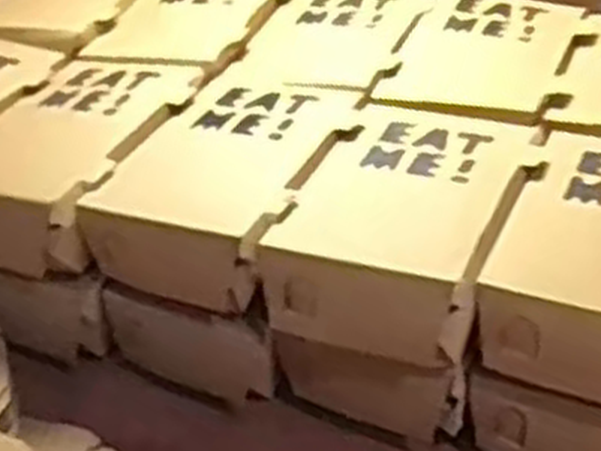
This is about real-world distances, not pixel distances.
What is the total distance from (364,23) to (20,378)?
295mm

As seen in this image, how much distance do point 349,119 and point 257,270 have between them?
4.55 inches

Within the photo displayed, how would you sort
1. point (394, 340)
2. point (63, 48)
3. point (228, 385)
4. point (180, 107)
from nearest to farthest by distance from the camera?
1. point (394, 340)
2. point (228, 385)
3. point (180, 107)
4. point (63, 48)

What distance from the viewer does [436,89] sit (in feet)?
1.93

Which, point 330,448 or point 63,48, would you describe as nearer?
point 330,448

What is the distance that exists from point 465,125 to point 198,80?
148mm

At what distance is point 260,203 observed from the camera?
1.607 ft

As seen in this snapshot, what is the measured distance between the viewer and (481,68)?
60.3 centimetres

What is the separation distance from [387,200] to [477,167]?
0.05 m

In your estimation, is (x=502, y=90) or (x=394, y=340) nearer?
(x=394, y=340)

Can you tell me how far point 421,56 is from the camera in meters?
0.62

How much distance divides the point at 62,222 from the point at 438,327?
0.598 ft

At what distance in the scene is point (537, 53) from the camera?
614 millimetres

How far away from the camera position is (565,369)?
44.6cm

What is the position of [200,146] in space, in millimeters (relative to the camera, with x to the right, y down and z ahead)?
(-50, -39, 538)

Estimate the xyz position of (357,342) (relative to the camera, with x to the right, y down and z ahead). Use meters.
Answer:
(0.024, 0.050, 0.466)

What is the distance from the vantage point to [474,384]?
1.560 feet

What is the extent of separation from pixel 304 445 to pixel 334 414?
0.02m

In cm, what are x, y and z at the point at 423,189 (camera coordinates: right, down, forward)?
(5.7, -1.7, 50.1)

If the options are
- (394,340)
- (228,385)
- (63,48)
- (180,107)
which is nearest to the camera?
(394,340)

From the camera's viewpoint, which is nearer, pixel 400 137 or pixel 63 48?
pixel 400 137

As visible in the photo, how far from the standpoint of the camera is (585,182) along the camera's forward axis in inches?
20.04

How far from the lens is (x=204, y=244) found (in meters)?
0.48
